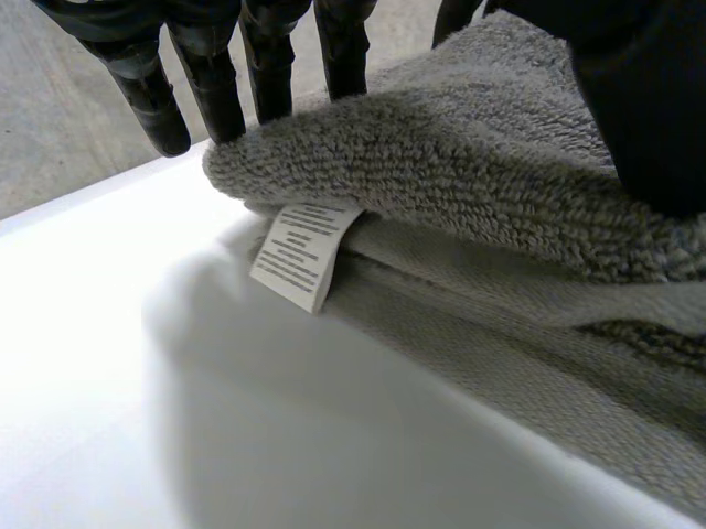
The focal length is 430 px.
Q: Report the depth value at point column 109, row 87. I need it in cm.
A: Somewhere near 54.9 cm.
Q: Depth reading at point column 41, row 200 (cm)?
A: I'd say 53.4 cm.
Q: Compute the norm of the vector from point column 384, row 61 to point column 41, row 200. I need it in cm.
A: Just about 58.4 cm.
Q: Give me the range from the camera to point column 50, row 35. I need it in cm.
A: That's 50.4 cm.
